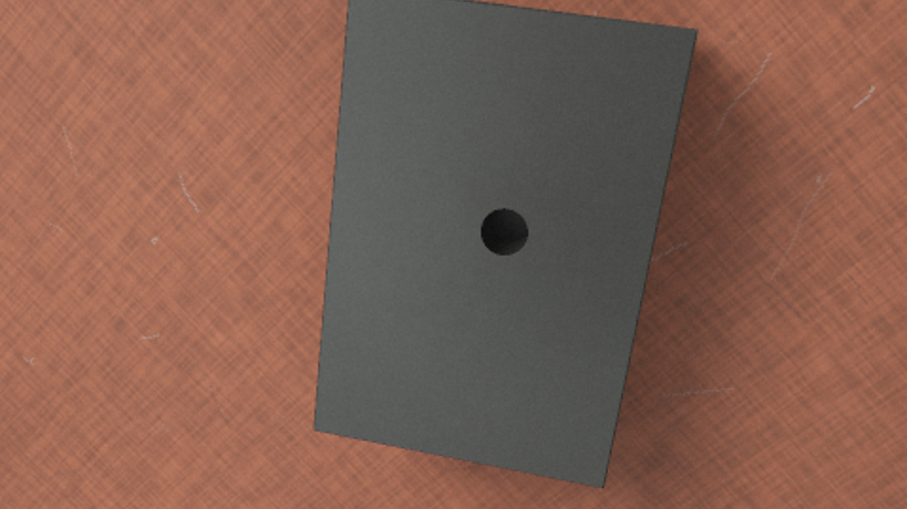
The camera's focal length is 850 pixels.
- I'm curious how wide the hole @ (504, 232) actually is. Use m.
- About 0.011 m
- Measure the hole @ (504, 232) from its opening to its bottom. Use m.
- About 0.017 m
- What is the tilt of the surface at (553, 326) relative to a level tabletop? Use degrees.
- About 0 deg
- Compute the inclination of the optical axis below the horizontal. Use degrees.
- About 74 deg
